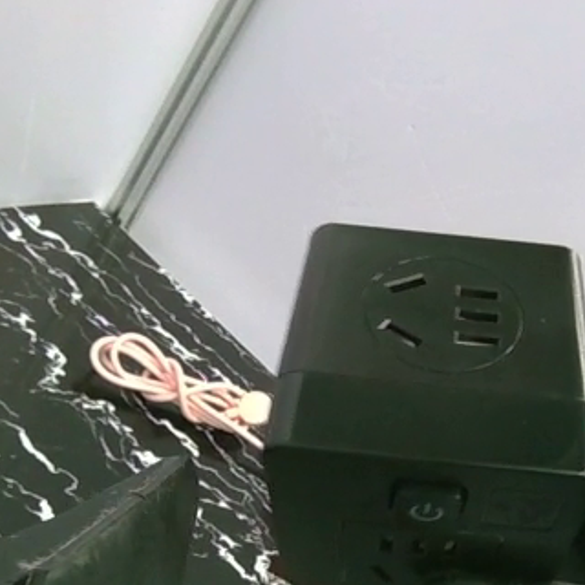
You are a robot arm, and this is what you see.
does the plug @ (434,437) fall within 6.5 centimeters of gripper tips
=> Yes
